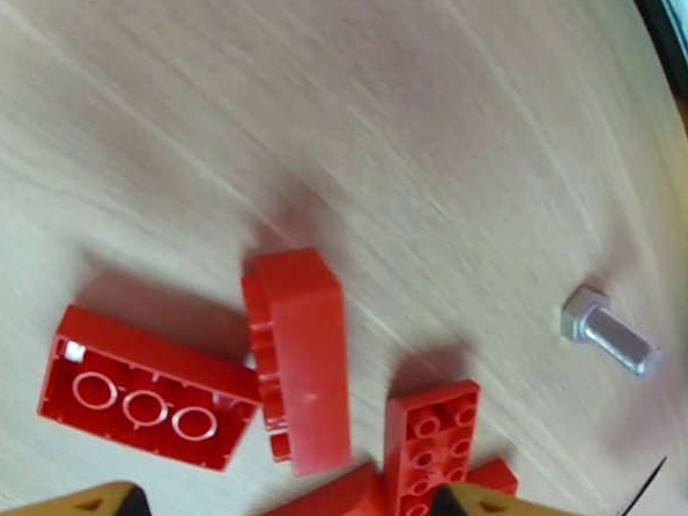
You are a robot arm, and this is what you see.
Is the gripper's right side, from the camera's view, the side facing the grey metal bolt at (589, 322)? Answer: Yes
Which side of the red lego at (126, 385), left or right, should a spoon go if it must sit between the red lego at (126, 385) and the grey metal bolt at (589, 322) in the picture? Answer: Right
